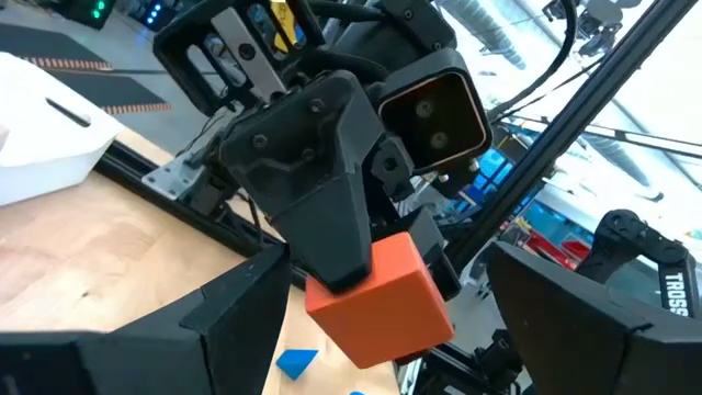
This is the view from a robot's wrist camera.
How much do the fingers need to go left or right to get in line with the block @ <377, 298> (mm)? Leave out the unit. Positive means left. 4
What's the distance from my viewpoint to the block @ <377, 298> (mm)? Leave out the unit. 89
